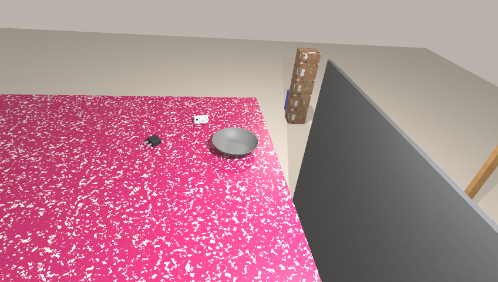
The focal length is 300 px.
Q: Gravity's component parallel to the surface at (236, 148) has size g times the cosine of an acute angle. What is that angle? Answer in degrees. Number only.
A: 90
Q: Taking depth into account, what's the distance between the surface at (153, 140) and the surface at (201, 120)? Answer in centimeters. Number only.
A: 25
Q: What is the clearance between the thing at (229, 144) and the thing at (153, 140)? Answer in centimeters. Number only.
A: 20
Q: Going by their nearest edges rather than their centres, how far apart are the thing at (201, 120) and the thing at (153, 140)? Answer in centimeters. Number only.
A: 19
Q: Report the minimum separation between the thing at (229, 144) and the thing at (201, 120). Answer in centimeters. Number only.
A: 13
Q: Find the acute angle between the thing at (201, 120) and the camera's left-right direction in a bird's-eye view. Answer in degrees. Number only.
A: 15
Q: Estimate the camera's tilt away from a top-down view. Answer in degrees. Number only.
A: 55
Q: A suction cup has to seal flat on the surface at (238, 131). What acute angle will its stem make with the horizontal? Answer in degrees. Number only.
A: 37
